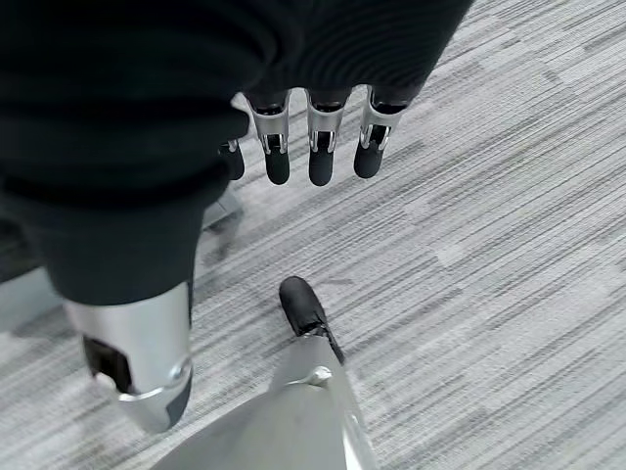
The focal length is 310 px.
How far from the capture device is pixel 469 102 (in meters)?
0.650

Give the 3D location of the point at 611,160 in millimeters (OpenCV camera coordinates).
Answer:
(626, -177, 604)

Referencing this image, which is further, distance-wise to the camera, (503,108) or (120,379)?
(503,108)

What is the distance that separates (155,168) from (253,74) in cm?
2.8

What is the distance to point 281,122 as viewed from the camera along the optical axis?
0.501 feet

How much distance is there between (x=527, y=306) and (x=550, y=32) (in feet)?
2.043

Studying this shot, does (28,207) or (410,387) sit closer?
(28,207)

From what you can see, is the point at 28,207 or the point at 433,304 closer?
the point at 28,207

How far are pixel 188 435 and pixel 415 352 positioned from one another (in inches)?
16.52

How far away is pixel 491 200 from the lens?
60.0cm

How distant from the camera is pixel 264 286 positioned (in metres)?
0.579

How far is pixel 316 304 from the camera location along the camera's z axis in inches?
22.10

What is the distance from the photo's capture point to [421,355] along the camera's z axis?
55.0 centimetres

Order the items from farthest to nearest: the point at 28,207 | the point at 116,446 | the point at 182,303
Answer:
1. the point at 116,446
2. the point at 182,303
3. the point at 28,207

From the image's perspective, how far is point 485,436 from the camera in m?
0.529

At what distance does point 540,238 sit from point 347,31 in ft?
2.271

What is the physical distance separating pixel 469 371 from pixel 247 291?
41.9cm

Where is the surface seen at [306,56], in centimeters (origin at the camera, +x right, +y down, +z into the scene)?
(0.2, -4.4, 7.1)

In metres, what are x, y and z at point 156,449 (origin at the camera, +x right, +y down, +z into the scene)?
(-0.239, 0.340, 0.524)

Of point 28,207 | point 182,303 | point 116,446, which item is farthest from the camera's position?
point 116,446

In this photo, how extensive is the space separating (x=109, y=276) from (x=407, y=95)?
0.099 m

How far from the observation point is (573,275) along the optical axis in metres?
0.568

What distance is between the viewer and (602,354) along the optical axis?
534 mm
